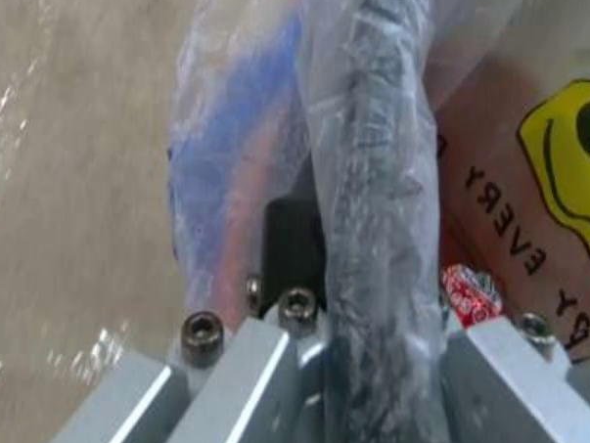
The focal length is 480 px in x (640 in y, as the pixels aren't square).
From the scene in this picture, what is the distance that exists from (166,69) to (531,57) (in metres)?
0.426

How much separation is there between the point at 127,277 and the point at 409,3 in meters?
0.404

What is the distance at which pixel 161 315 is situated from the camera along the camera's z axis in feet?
1.482

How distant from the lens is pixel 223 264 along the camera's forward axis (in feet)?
0.495

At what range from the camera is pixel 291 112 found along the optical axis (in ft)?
0.435

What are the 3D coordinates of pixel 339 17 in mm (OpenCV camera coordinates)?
(10, -34, 105)

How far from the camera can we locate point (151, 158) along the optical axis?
498 mm

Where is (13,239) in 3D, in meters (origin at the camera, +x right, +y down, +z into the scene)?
(-0.259, 0.012, 0.440)

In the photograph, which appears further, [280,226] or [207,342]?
[280,226]

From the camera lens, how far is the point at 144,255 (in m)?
0.465

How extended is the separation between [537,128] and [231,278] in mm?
145

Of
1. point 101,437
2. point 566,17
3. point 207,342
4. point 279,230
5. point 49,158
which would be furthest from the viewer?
point 49,158

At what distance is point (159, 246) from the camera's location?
0.471 meters

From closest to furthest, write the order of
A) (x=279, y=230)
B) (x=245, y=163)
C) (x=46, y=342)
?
(x=279, y=230)
(x=245, y=163)
(x=46, y=342)

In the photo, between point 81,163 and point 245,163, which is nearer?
point 245,163

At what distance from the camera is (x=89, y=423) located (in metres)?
0.078

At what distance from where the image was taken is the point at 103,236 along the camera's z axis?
46.1 cm

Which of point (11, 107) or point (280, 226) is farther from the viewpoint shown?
point (11, 107)

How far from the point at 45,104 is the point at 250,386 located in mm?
491

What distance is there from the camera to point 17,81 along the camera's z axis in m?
0.489

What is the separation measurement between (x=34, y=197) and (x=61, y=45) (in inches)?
5.46

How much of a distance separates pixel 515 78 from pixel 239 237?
133 millimetres

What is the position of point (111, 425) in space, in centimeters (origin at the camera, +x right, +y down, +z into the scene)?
(-2.9, 2.4, 7.7)
